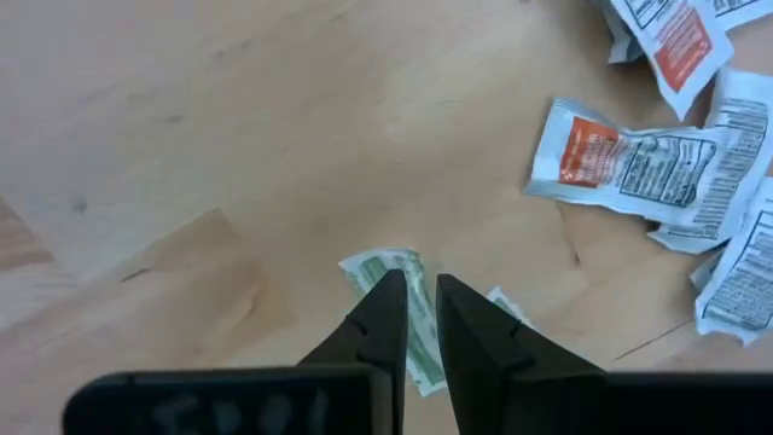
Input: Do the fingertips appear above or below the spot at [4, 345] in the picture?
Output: above
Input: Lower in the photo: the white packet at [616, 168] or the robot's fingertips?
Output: the robot's fingertips
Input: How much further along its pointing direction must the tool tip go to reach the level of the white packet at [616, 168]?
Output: 3.1 centimeters
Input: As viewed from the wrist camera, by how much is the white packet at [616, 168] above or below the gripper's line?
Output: up by 2.7 centimeters
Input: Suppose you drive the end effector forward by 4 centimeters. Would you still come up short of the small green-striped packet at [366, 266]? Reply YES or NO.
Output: NO
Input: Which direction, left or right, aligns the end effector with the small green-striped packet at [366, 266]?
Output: left
